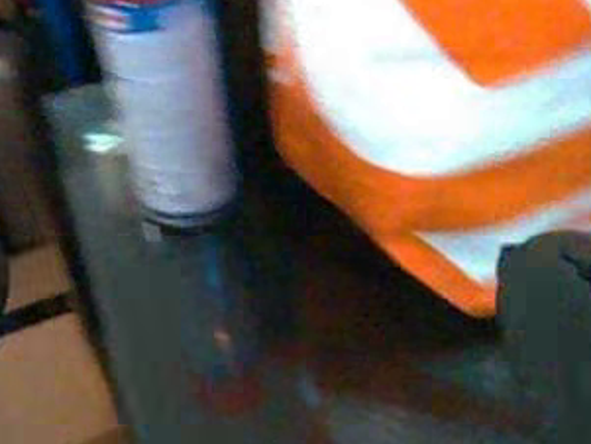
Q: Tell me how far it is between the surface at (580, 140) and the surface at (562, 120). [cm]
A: 1.3 centimeters.
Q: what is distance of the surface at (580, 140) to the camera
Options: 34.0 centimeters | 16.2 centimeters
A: 34.0 centimeters
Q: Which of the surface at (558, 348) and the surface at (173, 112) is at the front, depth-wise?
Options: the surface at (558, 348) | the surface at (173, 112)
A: the surface at (558, 348)
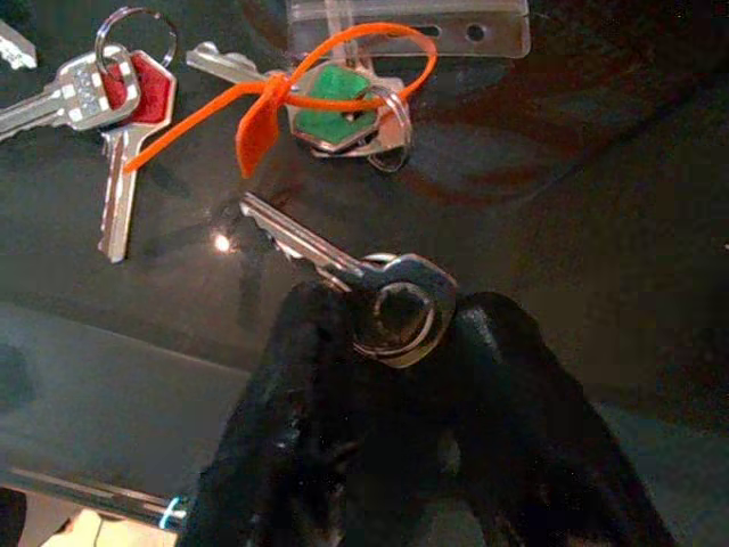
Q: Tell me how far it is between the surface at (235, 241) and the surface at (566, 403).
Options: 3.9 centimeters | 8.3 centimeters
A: 8.3 centimeters
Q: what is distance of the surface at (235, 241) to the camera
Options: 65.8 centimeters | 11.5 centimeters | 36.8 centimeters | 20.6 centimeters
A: 11.5 centimeters
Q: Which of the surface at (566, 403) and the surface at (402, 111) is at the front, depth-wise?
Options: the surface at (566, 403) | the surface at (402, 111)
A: the surface at (566, 403)
